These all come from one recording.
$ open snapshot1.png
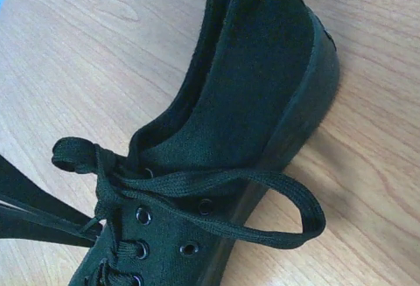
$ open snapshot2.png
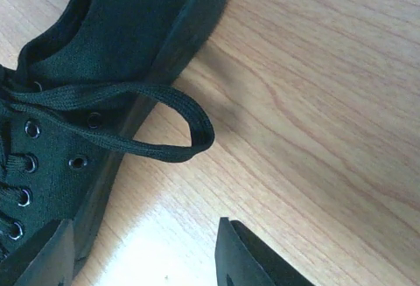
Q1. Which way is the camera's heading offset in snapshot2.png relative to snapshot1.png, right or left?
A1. Right

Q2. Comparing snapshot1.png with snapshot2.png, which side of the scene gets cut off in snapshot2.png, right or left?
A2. Left

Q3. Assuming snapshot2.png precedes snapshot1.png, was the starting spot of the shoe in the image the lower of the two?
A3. No

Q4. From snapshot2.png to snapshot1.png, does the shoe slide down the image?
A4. Yes

